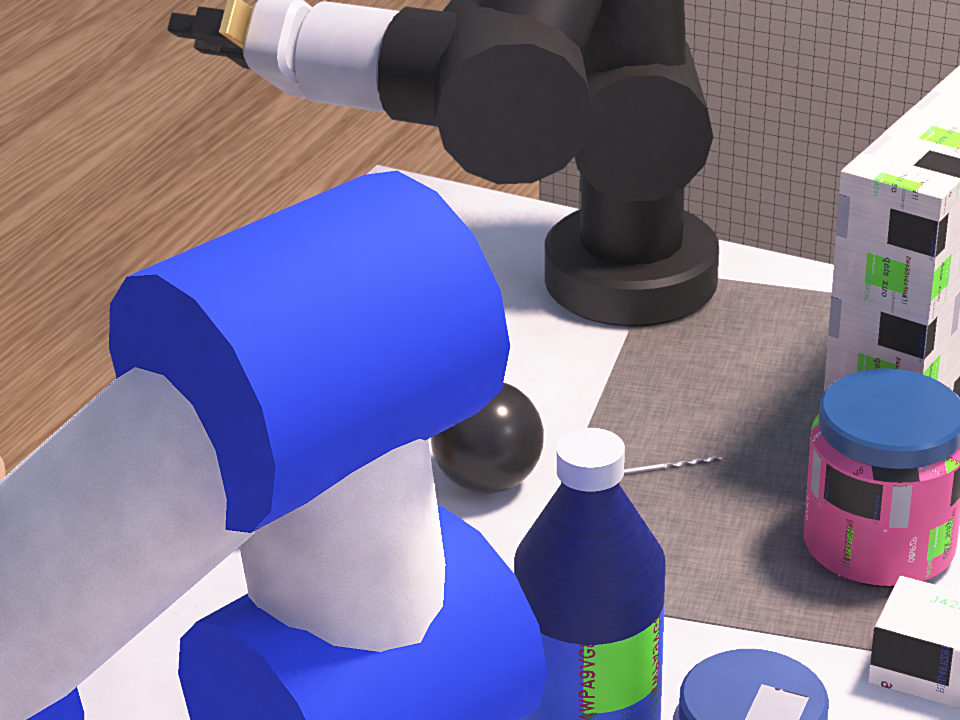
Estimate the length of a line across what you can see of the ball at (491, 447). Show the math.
Real size ≈ 6.4 cm
Opposite edges: (450, 479), (538, 412)
Size in pixels = √((538 − 450)² + (479 − 412)²) = 111 px
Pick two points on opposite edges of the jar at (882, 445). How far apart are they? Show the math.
Real size ≈ 11.9 cm
Opposite edges: (882, 369), (882, 586)
Size in pixels = 586 − 369 = 217 px
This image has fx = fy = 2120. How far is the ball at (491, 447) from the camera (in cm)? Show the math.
Distance from the camera = focal length × real size ÷ size in pixels = 2120 × 6.4 ÷ 111 = 122.2 cm
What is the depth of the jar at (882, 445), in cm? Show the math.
Distance from the camera = focal length × real size ÷ size in pixels = 2120 × 11.9 ÷ 217 = 116.3 cm
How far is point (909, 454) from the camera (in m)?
1.118
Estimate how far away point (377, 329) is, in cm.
72.3
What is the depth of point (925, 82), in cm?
170.6
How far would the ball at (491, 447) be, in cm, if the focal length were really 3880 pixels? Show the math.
Distance from the camera = focal length × real size ÷ size in pixels = 3880 × 6.4 ÷ 111 = 223.7 cm
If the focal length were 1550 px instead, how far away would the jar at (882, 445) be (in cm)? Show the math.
Distance from the camera = focal length × real size ÷ size in pixels = 1550 × 11.9 ÷ 217 = 85.0 cm
